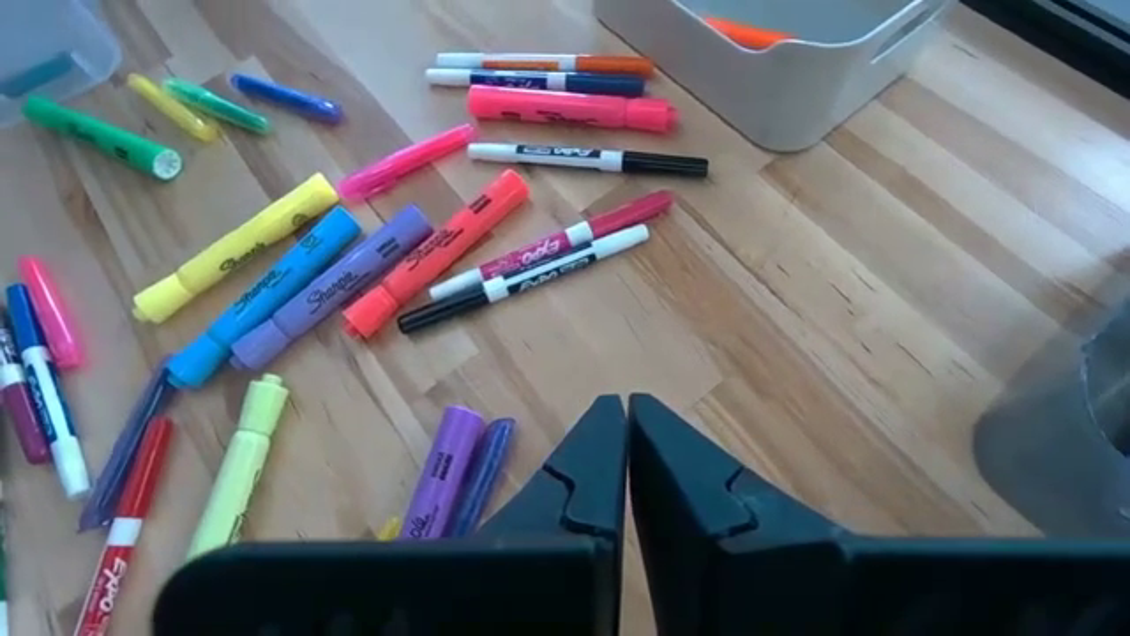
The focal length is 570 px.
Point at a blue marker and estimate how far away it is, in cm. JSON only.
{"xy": [301, 265], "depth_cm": 29.9}
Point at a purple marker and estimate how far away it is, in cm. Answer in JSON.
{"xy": [371, 258], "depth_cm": 29.7}
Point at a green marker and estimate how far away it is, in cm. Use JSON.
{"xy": [138, 151], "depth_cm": 34.3}
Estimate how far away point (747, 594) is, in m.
0.050
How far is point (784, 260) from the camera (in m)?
0.294
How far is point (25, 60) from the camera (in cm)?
35.3
